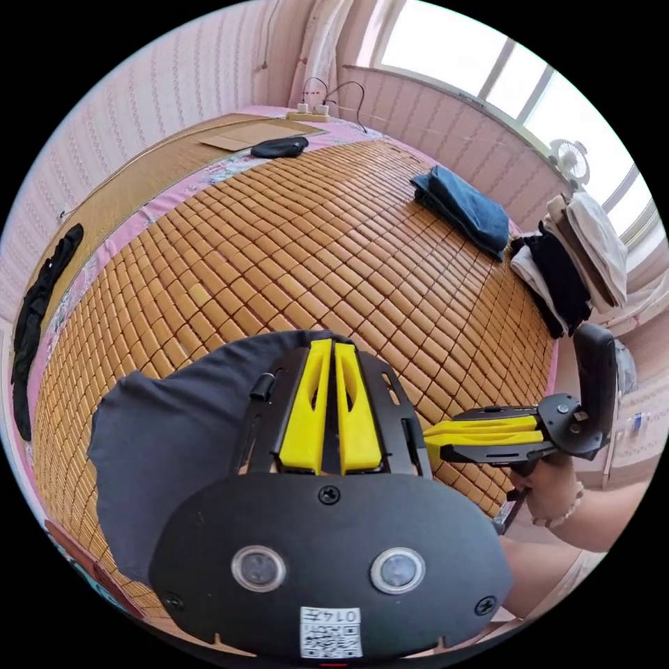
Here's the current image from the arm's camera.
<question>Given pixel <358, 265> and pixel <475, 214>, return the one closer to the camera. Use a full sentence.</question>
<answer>Between pixel <358, 265> and pixel <475, 214>, the lens is nearest to pixel <358, 265>.</answer>
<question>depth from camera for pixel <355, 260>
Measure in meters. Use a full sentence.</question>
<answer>The range from the camera to pixel <355, 260> is 0.293 m.</answer>
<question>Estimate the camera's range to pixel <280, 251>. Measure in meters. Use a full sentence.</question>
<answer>The camera's distance to pixel <280, 251> comes out to 0.278 m.</answer>
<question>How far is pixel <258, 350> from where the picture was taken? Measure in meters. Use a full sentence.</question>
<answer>The camera is separated from pixel <258, 350> by 0.221 m.</answer>
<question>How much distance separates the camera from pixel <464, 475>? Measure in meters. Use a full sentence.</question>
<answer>The photo places pixel <464, 475> at a depth of 0.211 m.</answer>
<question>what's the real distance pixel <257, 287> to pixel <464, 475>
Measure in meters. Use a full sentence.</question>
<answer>The distance of pixel <257, 287> from pixel <464, 475> is about 0.408 m.</answer>
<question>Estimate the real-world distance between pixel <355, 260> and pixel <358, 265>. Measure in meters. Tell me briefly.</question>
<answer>Straight-line distance, pixel <355, 260> to pixel <358, 265>: 0.011 m.</answer>
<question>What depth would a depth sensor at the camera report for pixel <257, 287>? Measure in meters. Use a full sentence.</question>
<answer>The camera's distance to pixel <257, 287> comes out to 0.253 m.</answer>
